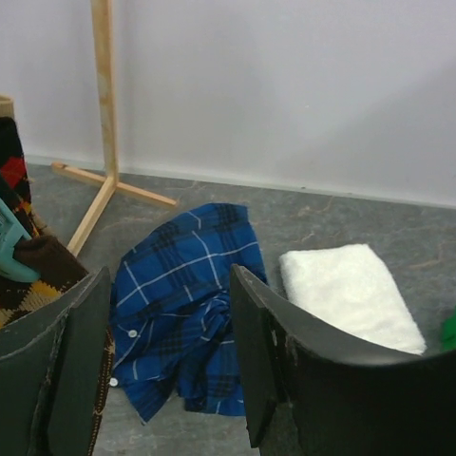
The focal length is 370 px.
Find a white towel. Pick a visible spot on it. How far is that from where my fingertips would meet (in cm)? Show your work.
Where the fingertips would meet: at (169, 276), depth ≈ 14.9 cm
White towel: at (344, 285), depth ≈ 65.6 cm
Forward = object depth − fingertip depth = 65.6 − 14.9 = 50.7 cm
Right of the fingertips ≈ 30.4 cm
Down from the fingertips ≈ 8.1 cm
Straight-line distance = √(forward² + right² + down²) = √(50.7² + 30.4² + 8.1²) = 59.7 cm
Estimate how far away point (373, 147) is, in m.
0.74
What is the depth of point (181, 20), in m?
0.56
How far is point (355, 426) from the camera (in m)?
0.05
